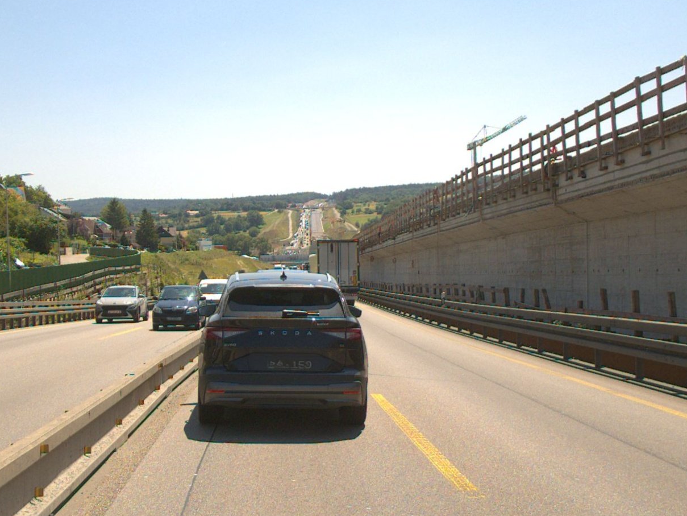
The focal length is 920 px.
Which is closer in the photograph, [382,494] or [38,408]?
[382,494]

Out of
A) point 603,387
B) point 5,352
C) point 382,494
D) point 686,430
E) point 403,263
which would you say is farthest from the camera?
point 403,263

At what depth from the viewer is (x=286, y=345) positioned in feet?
28.9

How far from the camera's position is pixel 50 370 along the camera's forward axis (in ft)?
52.9

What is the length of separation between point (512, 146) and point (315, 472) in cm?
2692

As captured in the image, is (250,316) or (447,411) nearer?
(250,316)

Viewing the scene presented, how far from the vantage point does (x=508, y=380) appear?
1484 centimetres

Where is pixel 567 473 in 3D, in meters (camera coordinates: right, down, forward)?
(1.82, 1.67, 7.58)

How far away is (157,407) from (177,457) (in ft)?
9.59

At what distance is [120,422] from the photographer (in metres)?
8.42

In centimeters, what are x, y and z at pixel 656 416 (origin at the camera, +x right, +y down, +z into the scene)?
(365, 177, 1096)

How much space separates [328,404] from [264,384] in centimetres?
67

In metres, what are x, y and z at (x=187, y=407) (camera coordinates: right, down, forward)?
(-1.94, 1.76, 11.25)

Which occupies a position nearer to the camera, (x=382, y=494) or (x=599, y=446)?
(x=382, y=494)

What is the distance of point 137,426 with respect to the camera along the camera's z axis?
9222mm

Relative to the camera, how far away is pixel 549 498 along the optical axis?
6680 mm

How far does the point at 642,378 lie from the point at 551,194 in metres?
14.2

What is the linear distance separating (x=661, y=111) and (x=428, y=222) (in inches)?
1234

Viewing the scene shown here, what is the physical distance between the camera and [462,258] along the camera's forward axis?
157 ft

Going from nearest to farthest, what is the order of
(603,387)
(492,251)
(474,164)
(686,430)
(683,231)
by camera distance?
(686,430) → (603,387) → (683,231) → (474,164) → (492,251)

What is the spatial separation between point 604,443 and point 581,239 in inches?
837

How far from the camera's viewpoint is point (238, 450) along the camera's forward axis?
8.31 metres

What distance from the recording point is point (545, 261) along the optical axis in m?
33.3
